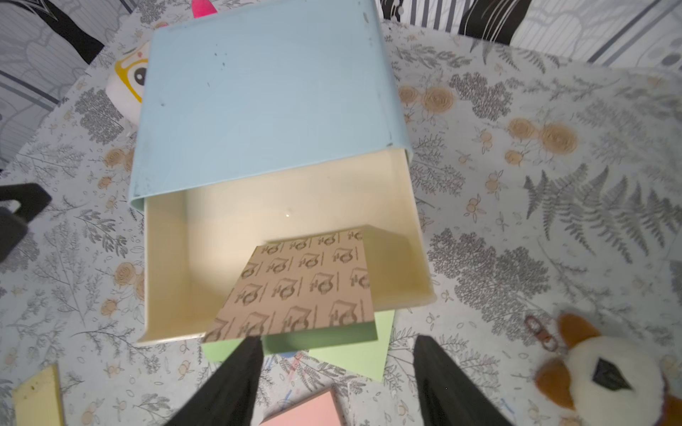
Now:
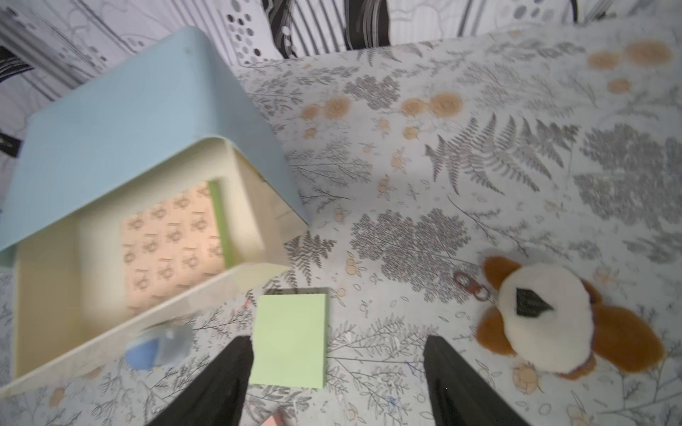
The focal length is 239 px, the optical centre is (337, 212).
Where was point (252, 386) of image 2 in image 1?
[308, 358]
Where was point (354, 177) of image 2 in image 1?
[443, 186]
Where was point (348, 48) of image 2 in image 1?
[461, 32]
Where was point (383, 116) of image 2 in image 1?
[487, 128]
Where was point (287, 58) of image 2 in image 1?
[388, 18]
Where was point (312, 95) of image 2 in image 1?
[411, 75]
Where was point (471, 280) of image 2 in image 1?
[541, 327]
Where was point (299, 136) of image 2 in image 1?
hidden
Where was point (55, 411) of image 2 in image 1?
[108, 320]
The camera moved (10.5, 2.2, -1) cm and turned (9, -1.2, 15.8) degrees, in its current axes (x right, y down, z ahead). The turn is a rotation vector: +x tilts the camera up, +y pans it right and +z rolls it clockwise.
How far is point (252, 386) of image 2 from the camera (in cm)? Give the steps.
Same point in image 1: (308, 358)
Lens distortion: small, but non-square pixels can throw off triangulation
Estimated depth ≈ 23.9 cm
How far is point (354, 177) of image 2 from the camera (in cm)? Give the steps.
Same point in image 1: (443, 186)
Lens distortion: small
With the camera's turn undone = (443, 186) rotated by (-9, 1.2, -15.8) degrees = (441, 195)
Disparity in x = 441 - 354 = 87 px
Pixels from centre = 441 - 337 = 104 px
Depth = (focal length × move right - pixels from centre × move ahead) / disparity = (239 × 10.5 - 104 × (-1)) / 87 = (2509.5 - (-104)) / 87 = 2613.5 / 87 = 30.0 cm
